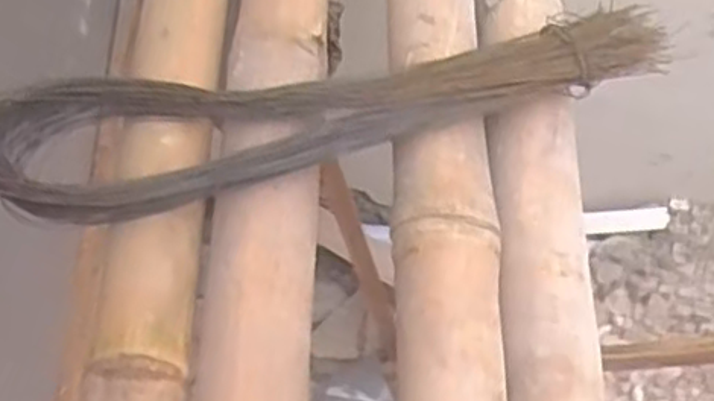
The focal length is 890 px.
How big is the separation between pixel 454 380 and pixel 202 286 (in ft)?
0.499

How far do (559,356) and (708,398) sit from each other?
199.1 centimetres

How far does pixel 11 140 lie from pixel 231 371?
183mm

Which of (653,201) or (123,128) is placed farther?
(653,201)

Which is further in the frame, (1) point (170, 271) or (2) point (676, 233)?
(2) point (676, 233)

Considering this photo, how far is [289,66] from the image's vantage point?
0.557m

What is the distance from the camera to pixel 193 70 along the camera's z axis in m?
0.551

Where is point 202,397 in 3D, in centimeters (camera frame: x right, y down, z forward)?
(-8.3, 10.6, 48.2)

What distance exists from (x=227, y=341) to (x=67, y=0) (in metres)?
1.030

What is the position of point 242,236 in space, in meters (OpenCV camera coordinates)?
(-0.066, 0.021, 0.511)

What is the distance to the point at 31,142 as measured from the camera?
1.679 ft

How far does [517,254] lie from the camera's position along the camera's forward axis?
52.8 cm

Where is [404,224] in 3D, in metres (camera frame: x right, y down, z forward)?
(0.028, 0.014, 0.514)

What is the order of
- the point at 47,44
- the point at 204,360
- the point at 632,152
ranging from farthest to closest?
the point at 632,152 → the point at 47,44 → the point at 204,360

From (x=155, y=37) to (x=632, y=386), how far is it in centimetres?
202.3

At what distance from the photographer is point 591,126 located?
2.303m

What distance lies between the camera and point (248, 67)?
560mm

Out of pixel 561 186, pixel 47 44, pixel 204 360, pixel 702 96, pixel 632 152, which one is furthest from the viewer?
pixel 632 152

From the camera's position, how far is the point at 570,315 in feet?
1.676

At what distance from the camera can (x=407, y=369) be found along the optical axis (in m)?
0.487

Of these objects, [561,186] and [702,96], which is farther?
[702,96]

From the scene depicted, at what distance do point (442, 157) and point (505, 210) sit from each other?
5.5cm

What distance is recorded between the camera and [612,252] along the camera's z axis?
8.111 ft
